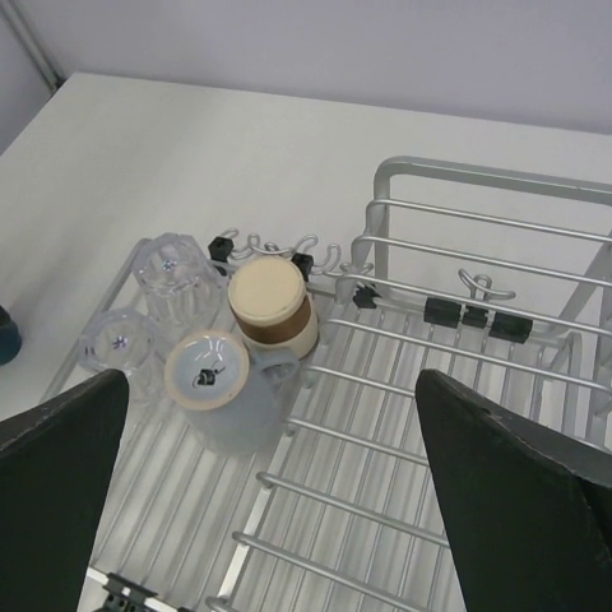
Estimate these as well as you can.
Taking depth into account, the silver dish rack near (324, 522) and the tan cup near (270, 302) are 8 inches apart.
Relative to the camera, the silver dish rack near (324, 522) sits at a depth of 17 inches.
